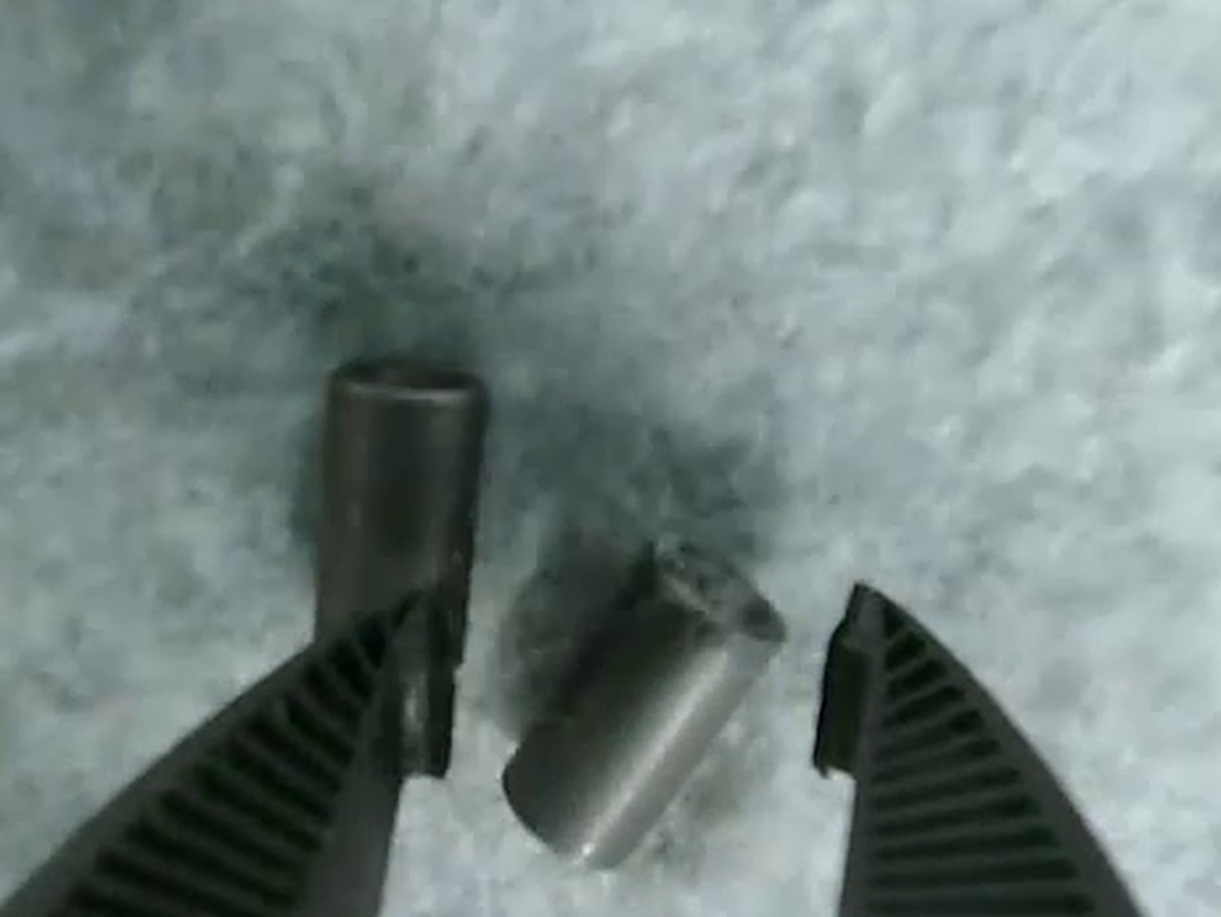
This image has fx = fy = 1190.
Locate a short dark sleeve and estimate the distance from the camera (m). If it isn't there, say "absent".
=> (643, 704), 0.126 meters
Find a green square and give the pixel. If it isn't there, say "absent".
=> absent
